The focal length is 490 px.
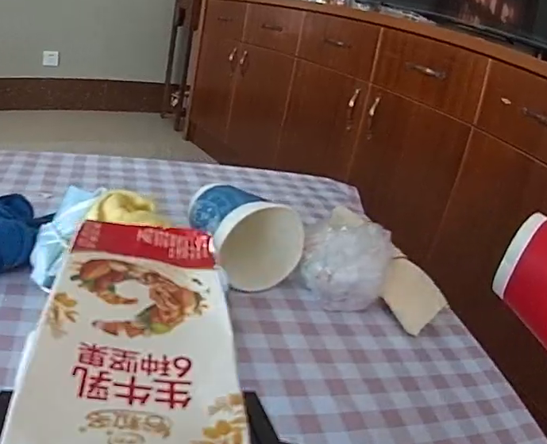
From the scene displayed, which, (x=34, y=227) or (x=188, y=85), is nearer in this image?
(x=34, y=227)

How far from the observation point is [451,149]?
3.832ft

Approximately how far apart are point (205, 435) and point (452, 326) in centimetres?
35.7

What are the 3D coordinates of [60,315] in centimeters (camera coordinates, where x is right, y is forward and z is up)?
(-5.4, 11.3, -2.4)

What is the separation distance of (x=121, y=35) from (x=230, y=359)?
2741 mm

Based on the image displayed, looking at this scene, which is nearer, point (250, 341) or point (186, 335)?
point (186, 335)

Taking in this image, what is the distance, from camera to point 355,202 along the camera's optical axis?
680 millimetres

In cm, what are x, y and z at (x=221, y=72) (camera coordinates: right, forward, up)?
(-20.3, 208.8, 66.4)

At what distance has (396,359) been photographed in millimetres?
336

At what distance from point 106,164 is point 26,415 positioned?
50.2 centimetres

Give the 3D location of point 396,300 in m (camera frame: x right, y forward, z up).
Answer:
(0.101, 0.381, -0.060)

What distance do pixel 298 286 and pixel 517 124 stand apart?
0.875 m

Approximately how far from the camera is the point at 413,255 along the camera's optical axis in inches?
50.66

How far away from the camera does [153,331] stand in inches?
4.66

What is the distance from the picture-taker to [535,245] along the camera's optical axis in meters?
0.227

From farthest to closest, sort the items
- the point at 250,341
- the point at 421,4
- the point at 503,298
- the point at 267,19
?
1. the point at 267,19
2. the point at 421,4
3. the point at 250,341
4. the point at 503,298

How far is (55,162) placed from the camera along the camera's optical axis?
0.527 m

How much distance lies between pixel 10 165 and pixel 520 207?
1.012 metres

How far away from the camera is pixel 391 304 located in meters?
0.382

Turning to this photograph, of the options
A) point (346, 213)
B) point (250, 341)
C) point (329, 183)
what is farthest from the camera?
point (329, 183)

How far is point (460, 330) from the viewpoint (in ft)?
1.300

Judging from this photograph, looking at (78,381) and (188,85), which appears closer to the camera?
(78,381)

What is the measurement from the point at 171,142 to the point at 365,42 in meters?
1.238
